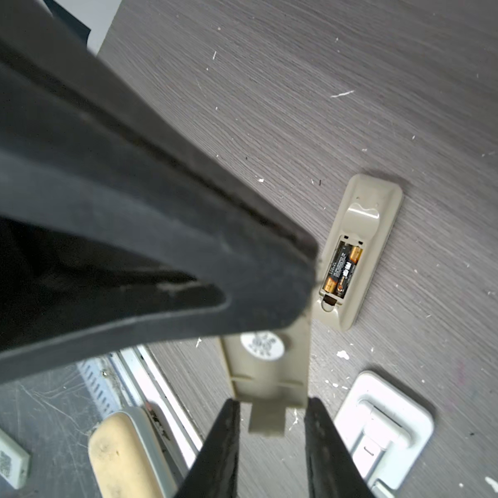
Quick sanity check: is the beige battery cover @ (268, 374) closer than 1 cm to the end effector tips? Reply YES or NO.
NO.

